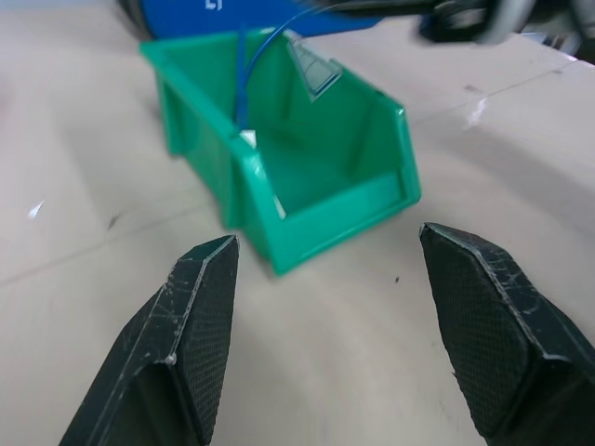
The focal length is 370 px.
[request] At what distance from the camera does pixel (371, 402) appear? Round it.
[reply] 0.18 metres
[request] At what distance from the camera does pixel (467, 167) appear? Round it.
[reply] 0.33 metres
[request] At what distance from the camera does pixel (261, 254) appear? Round it.
[reply] 0.23 metres
